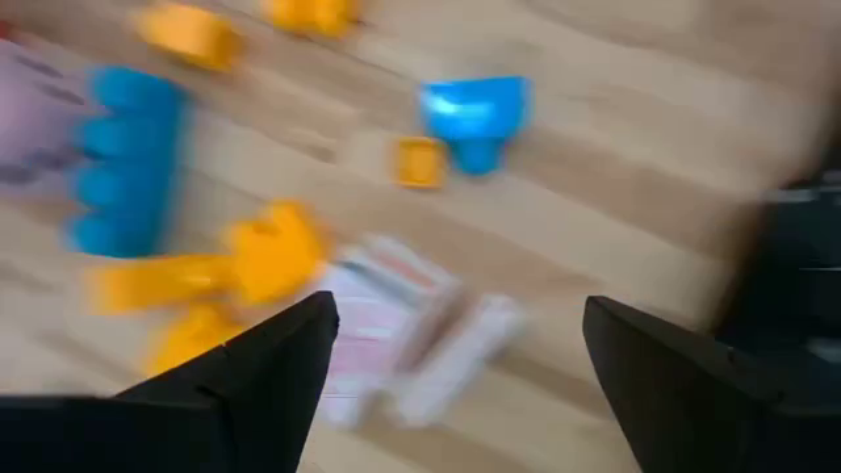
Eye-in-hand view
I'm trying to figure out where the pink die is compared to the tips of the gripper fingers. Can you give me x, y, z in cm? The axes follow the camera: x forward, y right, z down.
17.0, -25.8, -10.5

